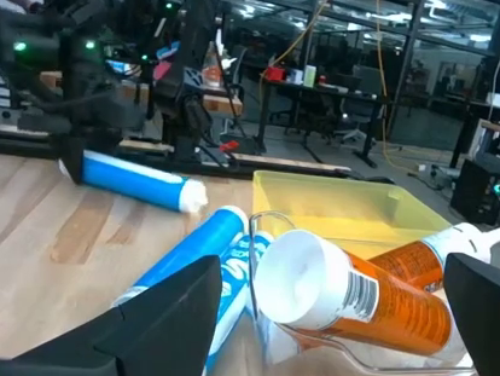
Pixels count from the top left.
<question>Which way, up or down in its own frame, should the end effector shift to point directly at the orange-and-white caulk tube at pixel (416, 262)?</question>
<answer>down</answer>
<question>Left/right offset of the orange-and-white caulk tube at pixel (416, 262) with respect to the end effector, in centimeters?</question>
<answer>right by 8.2 cm</answer>
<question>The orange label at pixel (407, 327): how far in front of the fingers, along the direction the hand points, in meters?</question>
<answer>~0.094 m</answer>
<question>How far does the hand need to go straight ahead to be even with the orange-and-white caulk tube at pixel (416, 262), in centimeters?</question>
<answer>~19.5 cm</answer>
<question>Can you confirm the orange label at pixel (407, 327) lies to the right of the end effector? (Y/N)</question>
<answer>Y</answer>
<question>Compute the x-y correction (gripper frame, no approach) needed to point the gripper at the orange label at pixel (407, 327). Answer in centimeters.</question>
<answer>right by 5.0 cm / down by 9.1 cm</answer>
